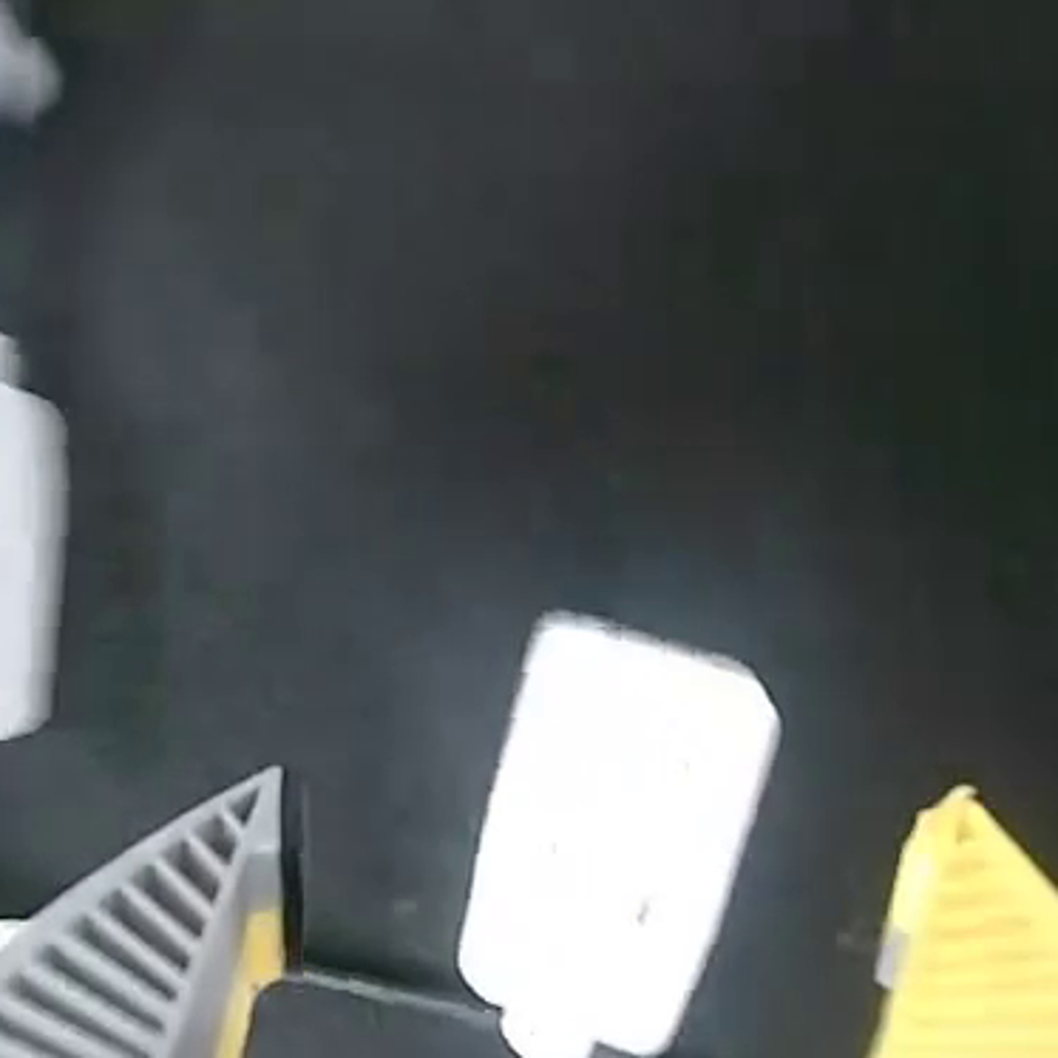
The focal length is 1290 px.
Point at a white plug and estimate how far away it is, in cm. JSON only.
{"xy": [622, 770], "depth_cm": 17.7}
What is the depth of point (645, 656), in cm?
17.6
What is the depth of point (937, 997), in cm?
9.9
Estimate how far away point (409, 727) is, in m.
0.18
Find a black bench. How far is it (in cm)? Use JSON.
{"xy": [764, 287], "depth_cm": 17.0}
